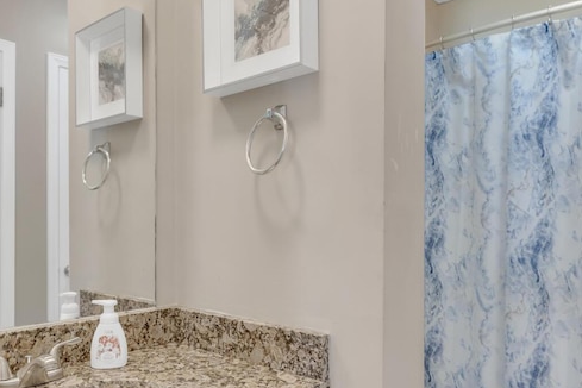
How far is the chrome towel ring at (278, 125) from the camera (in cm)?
124.6
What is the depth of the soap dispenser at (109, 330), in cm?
127.7
